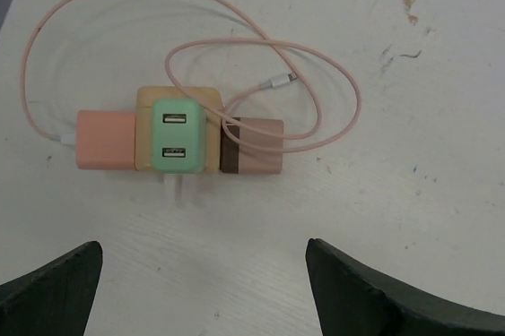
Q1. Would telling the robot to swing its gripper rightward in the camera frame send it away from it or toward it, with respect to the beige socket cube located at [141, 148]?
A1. away from it

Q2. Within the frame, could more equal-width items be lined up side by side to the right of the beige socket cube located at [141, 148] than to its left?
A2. yes

